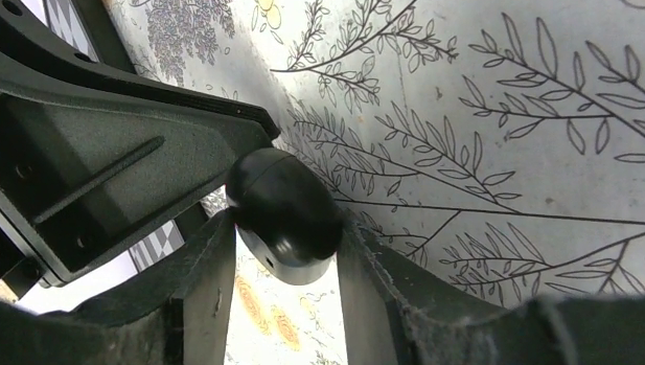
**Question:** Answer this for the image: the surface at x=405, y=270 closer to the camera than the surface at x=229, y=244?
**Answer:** Yep

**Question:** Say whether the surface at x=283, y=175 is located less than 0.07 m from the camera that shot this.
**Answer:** Nope

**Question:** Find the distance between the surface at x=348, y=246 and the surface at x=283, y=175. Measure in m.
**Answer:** 0.026

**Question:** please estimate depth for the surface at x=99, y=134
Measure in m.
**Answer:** 0.135

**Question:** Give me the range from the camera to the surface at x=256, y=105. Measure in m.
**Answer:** 0.175

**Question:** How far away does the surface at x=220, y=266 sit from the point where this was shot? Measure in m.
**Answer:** 0.109

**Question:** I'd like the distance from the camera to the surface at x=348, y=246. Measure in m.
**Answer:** 0.118

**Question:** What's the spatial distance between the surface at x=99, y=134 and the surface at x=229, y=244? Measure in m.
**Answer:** 0.054

